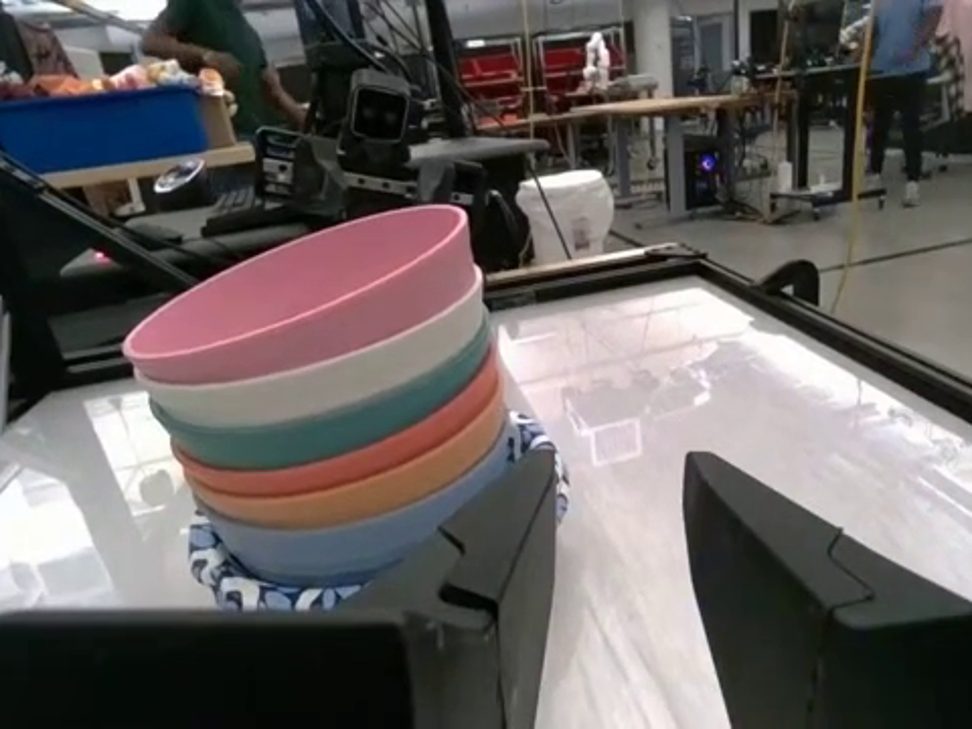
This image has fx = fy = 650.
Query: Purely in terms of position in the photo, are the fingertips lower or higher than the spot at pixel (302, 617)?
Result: higher
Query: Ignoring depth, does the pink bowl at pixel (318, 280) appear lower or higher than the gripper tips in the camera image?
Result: higher
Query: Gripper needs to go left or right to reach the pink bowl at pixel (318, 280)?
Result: left
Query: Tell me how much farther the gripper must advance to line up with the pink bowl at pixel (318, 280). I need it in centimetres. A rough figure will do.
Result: 25 centimetres
